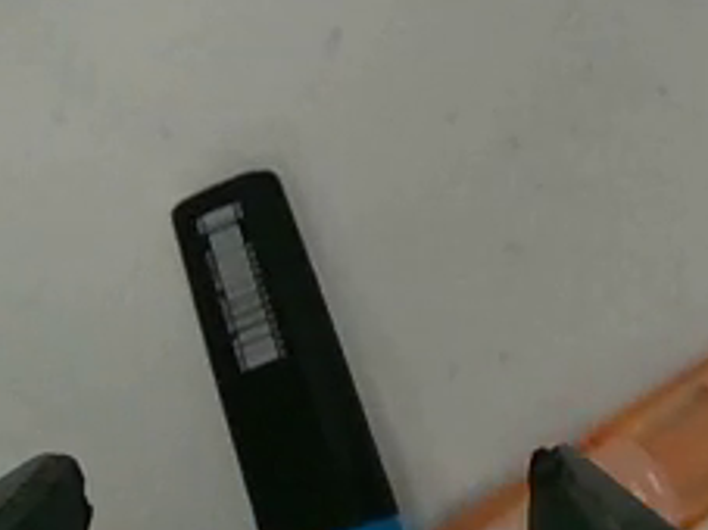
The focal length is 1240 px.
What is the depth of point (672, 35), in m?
0.230
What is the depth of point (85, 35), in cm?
26.7
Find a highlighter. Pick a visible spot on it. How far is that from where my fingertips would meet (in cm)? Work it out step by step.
Where the fingertips would meet: pixel (306, 477), depth ≈ 14.9 cm
Highlighter: pixel (276, 378), depth ≈ 23.6 cm
Ahead = object depth - fingertip depth = 23.6 - 14.9 = 8.7 cm
Right of the fingertips ≈ -0.9 cm
Down from the fingertips ≈ -0.8 cm
Straight-line distance = √(ahead² + right² + down²) = √(8.7² + (-0.9)² + (-0.8)²) = 8.8 cm
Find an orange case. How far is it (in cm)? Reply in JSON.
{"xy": [669, 466], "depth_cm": 21.2}
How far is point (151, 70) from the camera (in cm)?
26.2
